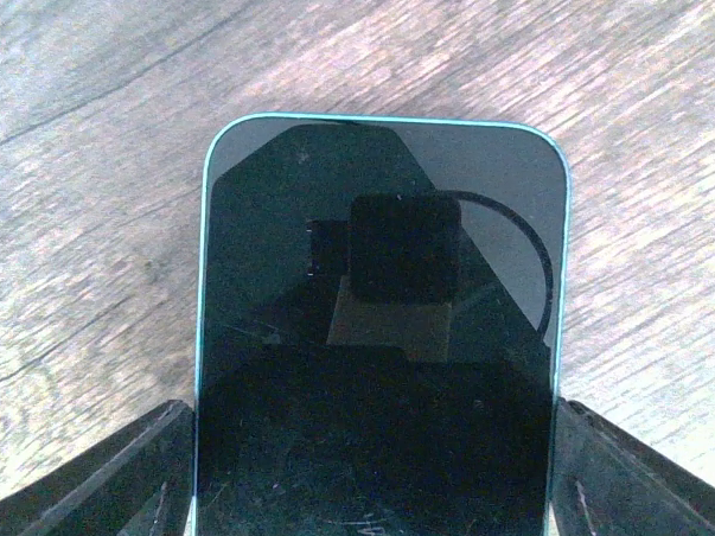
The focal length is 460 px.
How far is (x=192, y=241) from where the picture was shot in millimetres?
101

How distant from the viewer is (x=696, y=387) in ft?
0.312

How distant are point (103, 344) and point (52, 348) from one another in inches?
0.48

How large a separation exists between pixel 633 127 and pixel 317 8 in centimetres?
7.0

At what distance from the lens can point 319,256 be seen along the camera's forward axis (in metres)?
0.090

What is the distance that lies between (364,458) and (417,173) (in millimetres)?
56

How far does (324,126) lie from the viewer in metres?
0.089

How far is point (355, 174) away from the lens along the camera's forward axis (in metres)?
0.088

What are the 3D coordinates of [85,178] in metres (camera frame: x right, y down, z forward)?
(-0.060, -0.020, 0.102)

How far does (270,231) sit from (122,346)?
46 millimetres

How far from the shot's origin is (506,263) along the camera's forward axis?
88 millimetres

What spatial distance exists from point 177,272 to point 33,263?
3.4 cm

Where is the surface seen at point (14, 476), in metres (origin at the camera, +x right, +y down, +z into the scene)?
(-0.079, 0.048, 0.108)

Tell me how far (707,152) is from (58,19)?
0.141 meters

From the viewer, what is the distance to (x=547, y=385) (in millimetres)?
89

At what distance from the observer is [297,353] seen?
9.1 cm

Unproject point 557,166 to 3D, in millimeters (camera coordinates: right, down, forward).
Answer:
(38, -19, 87)

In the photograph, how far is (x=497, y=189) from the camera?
8.7cm
